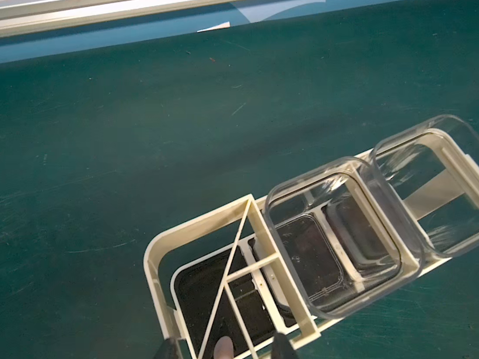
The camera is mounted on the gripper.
Input: Do you know how far the fingertips are from the probably light toothbrush holder at pixel (151,267) in inches? No need to be exact. Leave out the unit.
Output: 3
